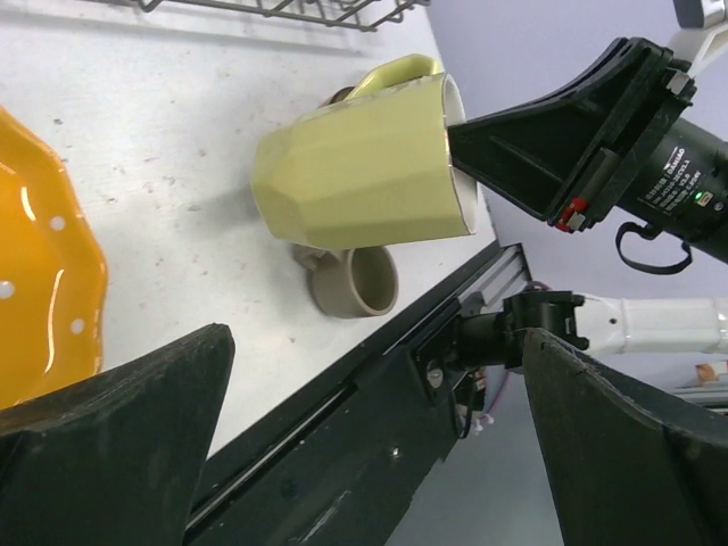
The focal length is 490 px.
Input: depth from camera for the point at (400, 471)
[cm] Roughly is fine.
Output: 47 cm
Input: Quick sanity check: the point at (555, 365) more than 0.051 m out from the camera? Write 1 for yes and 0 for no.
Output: 1
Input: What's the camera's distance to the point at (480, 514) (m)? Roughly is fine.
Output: 0.58 m
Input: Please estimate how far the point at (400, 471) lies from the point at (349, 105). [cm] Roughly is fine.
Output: 35 cm
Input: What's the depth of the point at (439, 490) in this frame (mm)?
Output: 518 mm
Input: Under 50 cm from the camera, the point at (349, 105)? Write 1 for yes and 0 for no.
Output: 1
